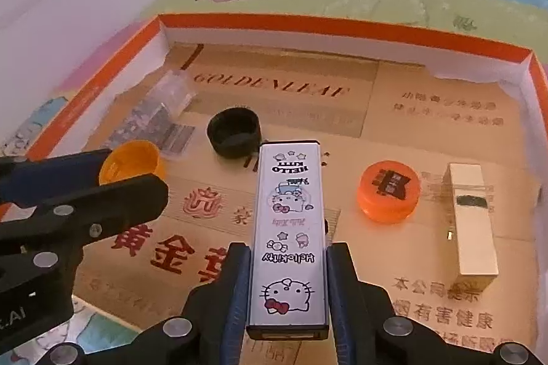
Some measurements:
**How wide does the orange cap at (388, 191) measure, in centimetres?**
2.9 centimetres

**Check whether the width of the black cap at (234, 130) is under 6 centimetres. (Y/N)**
Y

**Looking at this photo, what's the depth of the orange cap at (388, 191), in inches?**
6.9 inches

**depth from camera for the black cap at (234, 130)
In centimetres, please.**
22.1 centimetres

